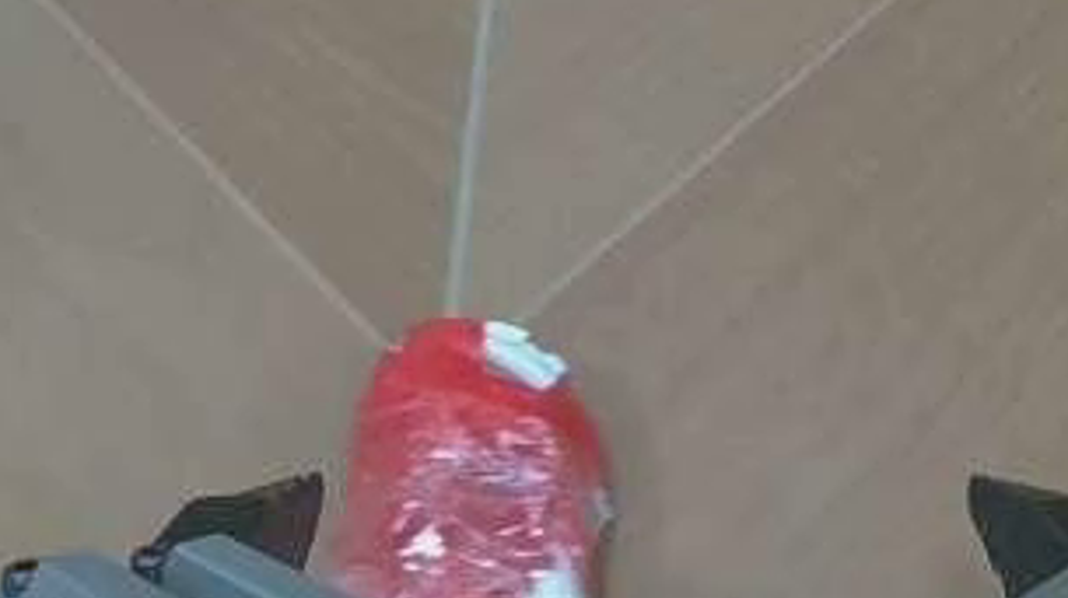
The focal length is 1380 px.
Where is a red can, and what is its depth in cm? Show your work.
Location: (467, 480)
Edge pixels: (349, 456), (609, 489)
Size in the image = sqrt((609 - 349)^2 + (489 - 456)^2) = 262 px
Real size: about 5.2 cm
Distance = focal length * real size / size in the image = 1380 * 5.2 / 262 = 27.4 cm
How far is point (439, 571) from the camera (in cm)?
25.1
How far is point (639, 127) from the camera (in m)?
0.35
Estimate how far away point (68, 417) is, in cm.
32.6
